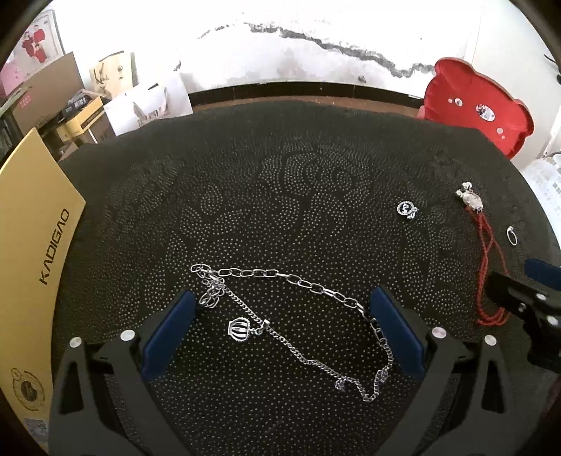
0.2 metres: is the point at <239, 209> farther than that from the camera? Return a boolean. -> false
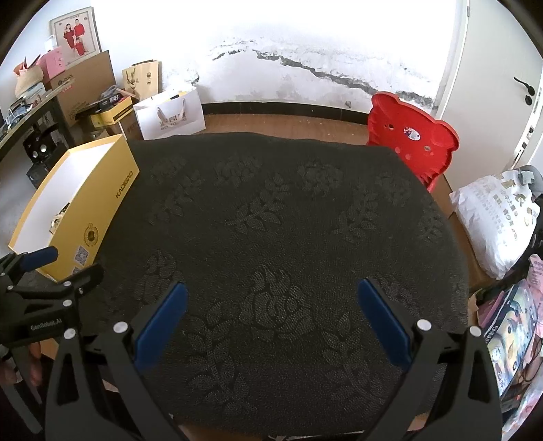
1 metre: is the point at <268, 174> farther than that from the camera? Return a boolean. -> false
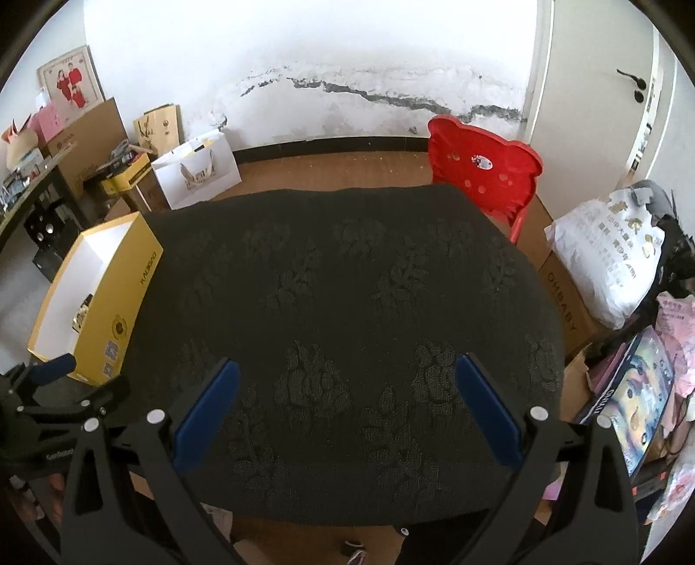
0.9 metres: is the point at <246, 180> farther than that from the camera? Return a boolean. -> true
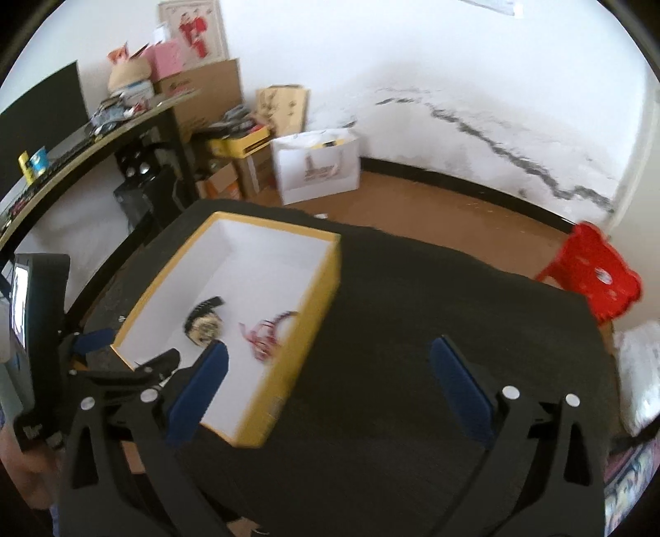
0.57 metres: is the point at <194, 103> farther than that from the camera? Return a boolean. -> true
